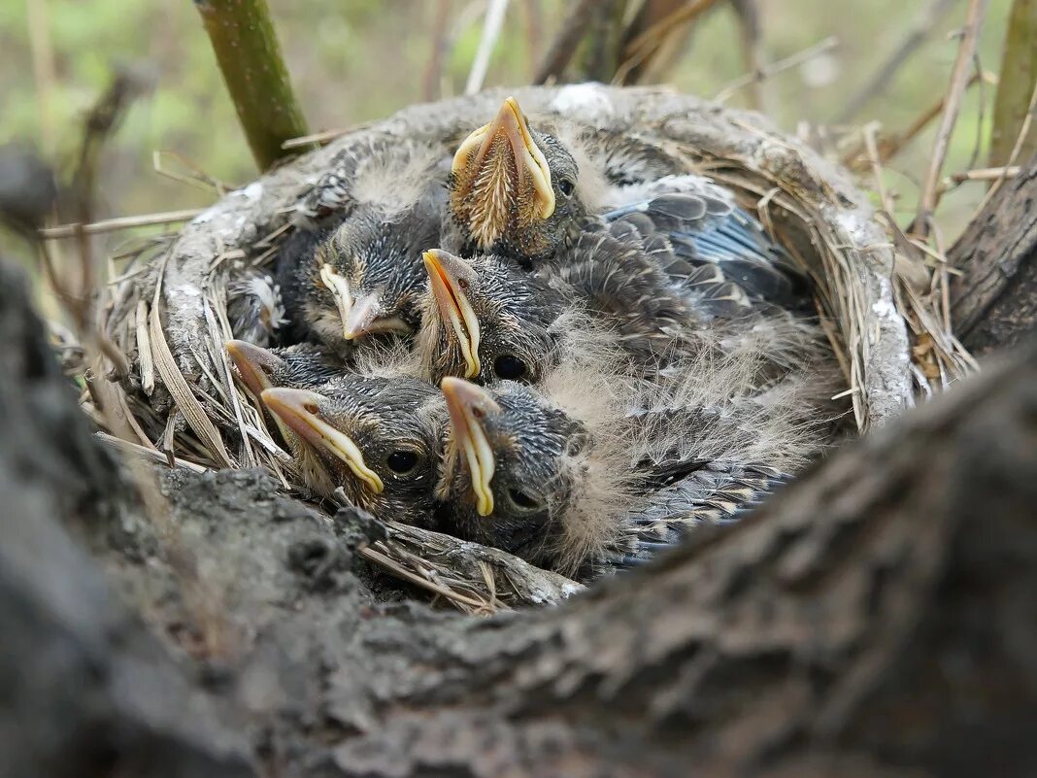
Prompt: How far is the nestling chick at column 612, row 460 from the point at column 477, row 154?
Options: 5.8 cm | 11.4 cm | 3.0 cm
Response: 5.8 cm

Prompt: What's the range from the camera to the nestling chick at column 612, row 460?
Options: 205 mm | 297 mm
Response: 205 mm

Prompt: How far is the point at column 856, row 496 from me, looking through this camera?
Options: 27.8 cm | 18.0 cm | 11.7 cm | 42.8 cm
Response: 11.7 cm

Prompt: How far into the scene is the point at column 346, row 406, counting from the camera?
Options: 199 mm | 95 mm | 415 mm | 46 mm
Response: 199 mm

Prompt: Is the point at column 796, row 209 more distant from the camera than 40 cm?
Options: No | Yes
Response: No

